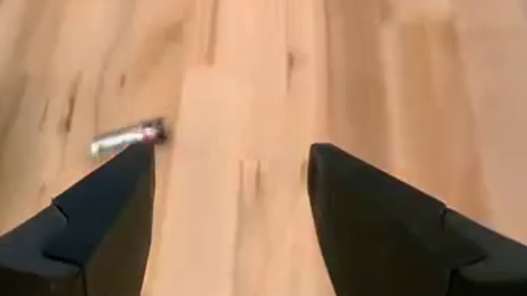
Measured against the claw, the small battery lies left.
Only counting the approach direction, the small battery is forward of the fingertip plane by 0.20 m.
